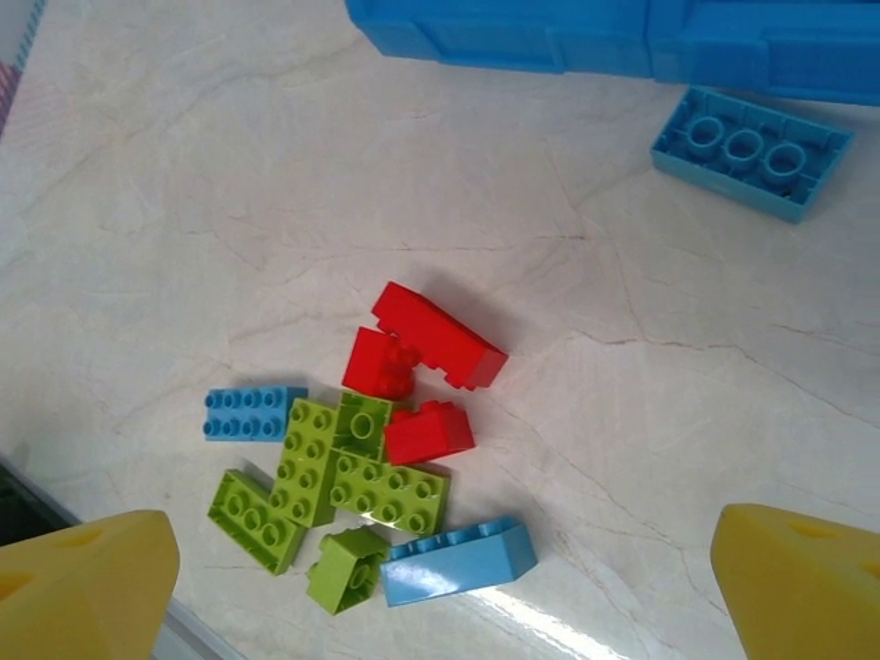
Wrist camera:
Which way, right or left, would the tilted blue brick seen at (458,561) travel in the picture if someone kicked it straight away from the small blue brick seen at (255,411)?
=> right
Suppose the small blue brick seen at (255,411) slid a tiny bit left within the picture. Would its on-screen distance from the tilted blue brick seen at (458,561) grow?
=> yes
